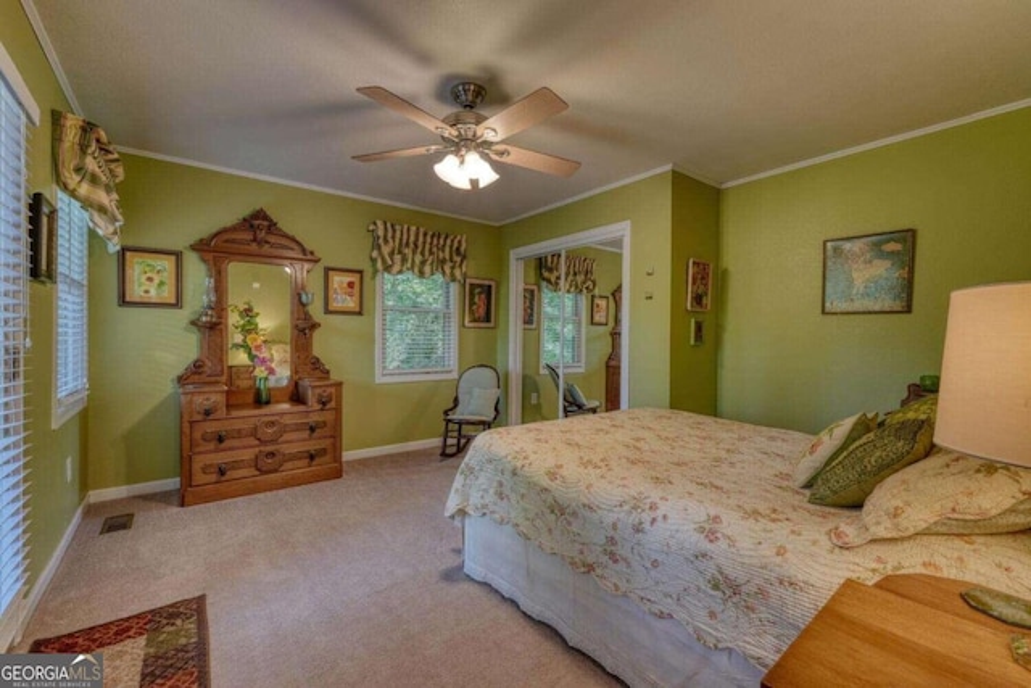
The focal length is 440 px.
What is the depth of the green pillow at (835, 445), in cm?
160.9
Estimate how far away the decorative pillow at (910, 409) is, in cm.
163.8
